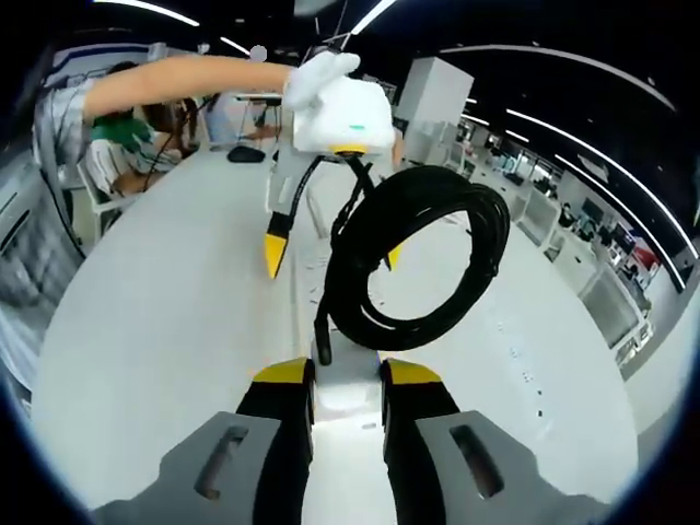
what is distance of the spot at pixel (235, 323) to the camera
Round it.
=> 0.20 metres
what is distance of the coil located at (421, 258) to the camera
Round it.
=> 0.36 metres
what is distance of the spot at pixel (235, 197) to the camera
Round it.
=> 0.36 metres
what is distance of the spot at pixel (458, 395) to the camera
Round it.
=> 0.19 metres
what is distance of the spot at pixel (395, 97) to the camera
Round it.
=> 4.14 metres
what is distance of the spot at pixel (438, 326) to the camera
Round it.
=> 0.12 metres
